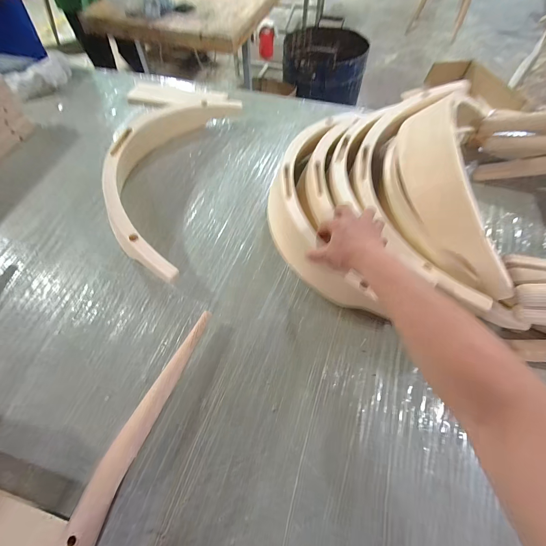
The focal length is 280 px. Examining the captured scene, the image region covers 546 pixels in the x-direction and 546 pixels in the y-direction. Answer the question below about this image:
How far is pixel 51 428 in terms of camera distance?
0.401m

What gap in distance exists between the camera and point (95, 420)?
0.412 metres

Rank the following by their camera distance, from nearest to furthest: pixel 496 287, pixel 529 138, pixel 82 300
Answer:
pixel 496 287, pixel 82 300, pixel 529 138

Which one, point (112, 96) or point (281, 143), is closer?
point (281, 143)

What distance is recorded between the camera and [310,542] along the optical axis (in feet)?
1.127

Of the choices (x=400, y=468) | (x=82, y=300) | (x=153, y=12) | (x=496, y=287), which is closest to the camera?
(x=400, y=468)

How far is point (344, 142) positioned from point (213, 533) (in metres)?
0.670

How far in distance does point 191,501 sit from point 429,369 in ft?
1.084

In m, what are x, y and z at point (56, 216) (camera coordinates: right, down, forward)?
(-0.458, -0.119, 0.603)

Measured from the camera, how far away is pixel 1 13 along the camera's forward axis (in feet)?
3.154

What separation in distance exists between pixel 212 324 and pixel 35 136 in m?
0.756

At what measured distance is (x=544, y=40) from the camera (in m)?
1.630

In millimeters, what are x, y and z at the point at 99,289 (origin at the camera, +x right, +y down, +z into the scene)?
(-313, 30, 514)

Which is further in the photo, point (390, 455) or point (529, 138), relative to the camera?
point (529, 138)

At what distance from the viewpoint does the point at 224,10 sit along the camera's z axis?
1.147 meters

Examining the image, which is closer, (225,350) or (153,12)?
(225,350)

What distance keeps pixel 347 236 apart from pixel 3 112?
0.892 metres

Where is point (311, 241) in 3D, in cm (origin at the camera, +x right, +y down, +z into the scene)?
(6.4, -5.3, 47.7)

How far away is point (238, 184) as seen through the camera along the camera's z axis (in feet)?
2.149

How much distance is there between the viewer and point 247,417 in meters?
0.411

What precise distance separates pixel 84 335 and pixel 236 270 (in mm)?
275

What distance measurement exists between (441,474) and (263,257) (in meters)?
0.425

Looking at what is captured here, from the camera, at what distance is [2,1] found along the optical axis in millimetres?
937
